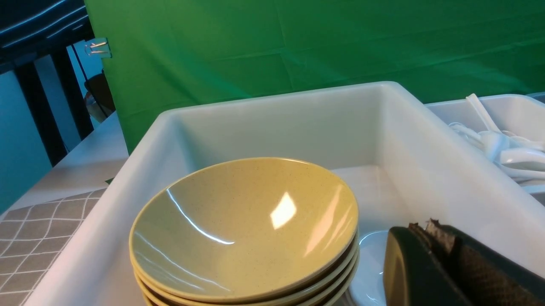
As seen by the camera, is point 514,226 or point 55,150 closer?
point 514,226

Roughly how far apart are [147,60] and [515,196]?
568mm

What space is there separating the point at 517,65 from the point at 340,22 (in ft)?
1.04

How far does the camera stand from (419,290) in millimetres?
83

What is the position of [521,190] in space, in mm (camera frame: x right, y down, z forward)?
(219, 29, 340)

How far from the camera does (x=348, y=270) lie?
0.32 m

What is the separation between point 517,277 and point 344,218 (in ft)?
0.90

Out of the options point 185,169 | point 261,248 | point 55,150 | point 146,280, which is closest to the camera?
point 146,280

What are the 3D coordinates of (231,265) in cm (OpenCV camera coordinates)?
(-4.2, 10.9, 38.9)

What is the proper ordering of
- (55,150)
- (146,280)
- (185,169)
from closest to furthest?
(146,280) → (185,169) → (55,150)

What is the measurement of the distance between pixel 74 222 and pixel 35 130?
0.30 metres

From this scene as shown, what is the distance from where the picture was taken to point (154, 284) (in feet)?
0.93

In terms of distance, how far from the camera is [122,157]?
0.82 metres

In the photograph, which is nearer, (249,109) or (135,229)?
(135,229)

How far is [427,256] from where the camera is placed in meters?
0.10

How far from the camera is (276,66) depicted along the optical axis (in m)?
0.67

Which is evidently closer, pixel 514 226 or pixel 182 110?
pixel 514 226

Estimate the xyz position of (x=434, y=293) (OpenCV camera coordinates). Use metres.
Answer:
(0.034, 0.029, 0.082)

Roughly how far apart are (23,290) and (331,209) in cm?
39.6

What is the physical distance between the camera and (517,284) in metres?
0.09

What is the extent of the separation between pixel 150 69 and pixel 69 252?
42.6 cm

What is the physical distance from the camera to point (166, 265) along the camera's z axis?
339mm

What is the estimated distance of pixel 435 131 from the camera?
1.547 ft
